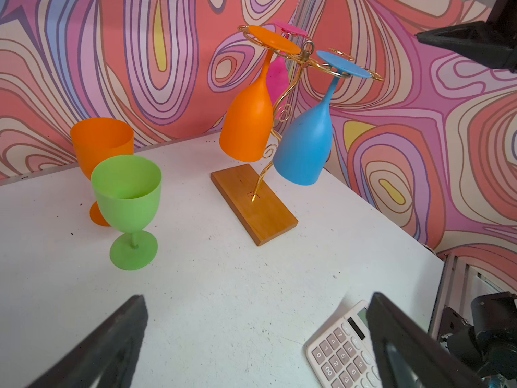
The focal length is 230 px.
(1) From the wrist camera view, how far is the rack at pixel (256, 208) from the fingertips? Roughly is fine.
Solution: 44 cm.
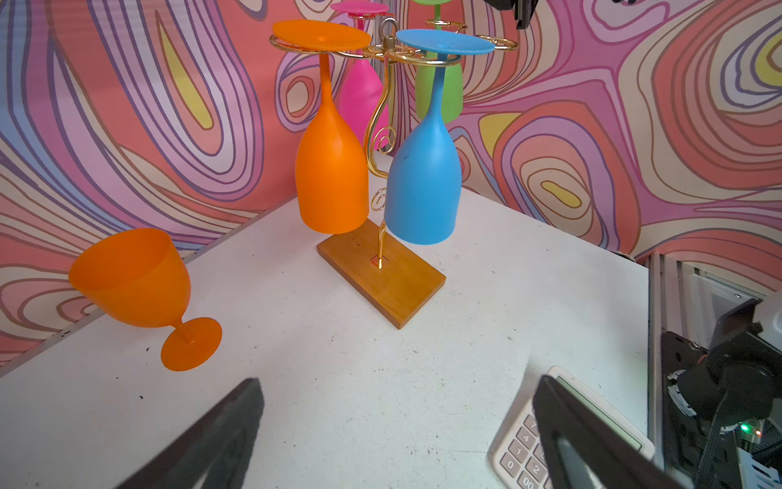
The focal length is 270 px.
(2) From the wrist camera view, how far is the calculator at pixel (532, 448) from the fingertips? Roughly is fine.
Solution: 32 cm.
